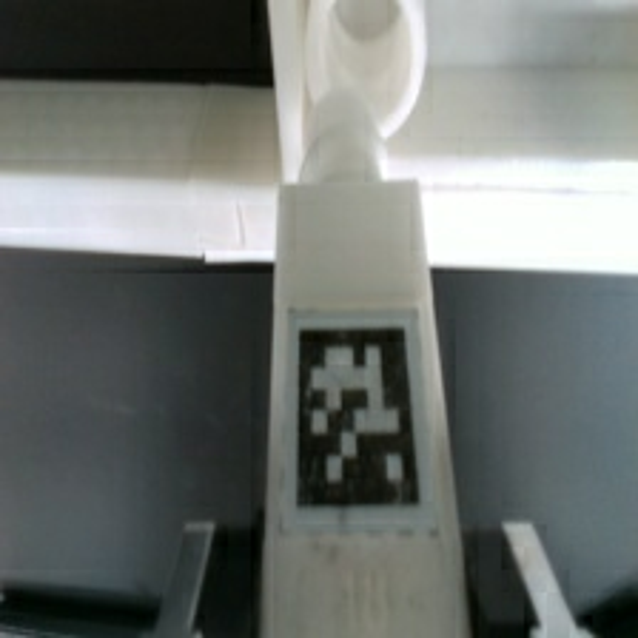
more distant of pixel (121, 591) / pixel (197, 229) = pixel (121, 591)
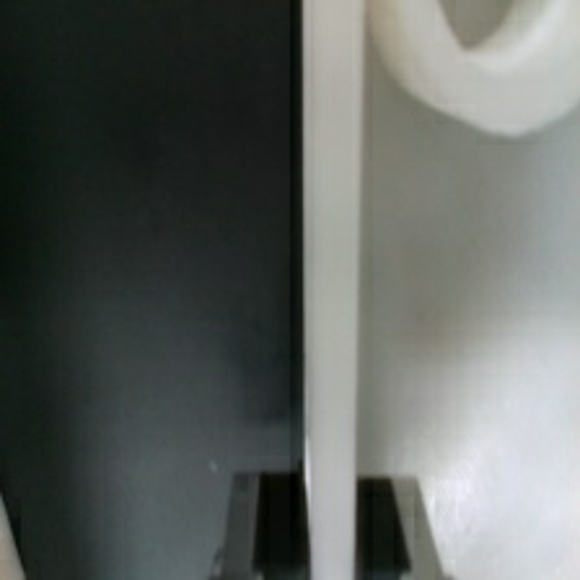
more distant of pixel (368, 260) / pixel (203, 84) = pixel (368, 260)
